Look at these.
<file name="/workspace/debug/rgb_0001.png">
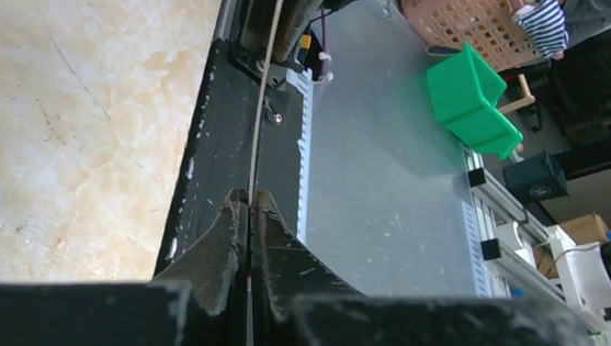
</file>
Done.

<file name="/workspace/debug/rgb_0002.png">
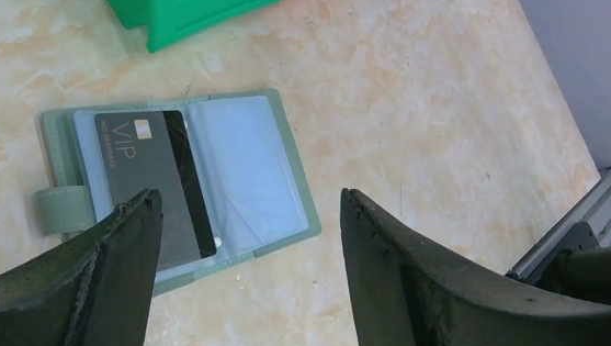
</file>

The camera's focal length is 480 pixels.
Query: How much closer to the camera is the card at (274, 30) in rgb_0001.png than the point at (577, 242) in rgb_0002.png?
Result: 17.1 inches
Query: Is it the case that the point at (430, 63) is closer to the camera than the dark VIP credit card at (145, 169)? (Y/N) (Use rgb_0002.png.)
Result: N
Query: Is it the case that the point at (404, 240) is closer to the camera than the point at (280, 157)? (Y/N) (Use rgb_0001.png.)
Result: N
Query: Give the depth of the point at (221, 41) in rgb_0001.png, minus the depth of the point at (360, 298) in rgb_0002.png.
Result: 11.7 inches
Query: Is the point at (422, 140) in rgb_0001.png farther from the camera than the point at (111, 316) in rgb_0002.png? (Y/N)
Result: Y
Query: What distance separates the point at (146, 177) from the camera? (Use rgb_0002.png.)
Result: 9.5 inches
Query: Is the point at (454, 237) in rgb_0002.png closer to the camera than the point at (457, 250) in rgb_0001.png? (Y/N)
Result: Y
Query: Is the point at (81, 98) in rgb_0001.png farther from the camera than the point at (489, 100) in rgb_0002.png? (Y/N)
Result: N
